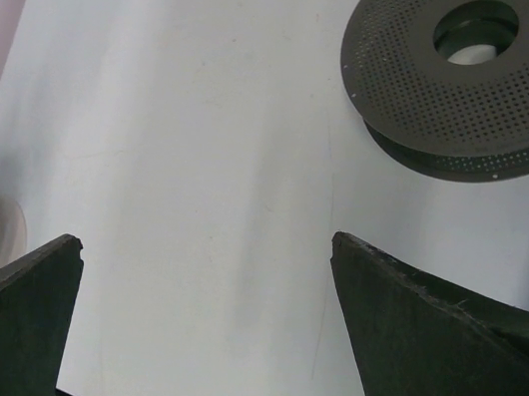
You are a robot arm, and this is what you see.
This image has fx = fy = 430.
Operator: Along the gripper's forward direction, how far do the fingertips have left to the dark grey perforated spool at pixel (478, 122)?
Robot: It's 14.5 cm.
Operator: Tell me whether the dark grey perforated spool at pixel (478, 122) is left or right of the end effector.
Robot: That's right.
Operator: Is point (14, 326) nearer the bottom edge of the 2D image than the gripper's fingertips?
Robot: Yes.
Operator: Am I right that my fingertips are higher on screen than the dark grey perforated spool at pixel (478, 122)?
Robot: No.
